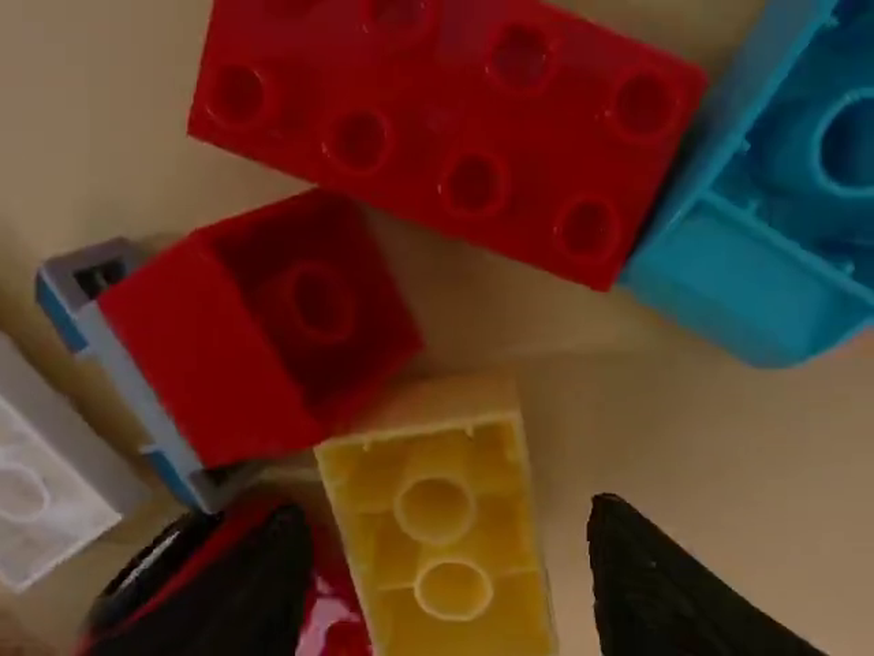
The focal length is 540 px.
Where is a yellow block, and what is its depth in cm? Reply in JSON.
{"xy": [440, 525], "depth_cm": 8.7}
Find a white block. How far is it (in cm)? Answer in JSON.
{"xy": [48, 472], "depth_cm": 10.2}
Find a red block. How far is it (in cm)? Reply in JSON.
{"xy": [451, 115], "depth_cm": 7.3}
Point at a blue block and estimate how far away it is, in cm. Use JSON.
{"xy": [779, 233], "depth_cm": 7.9}
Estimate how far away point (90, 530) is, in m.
0.105
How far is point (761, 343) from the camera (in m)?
0.082
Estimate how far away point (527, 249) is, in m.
0.078
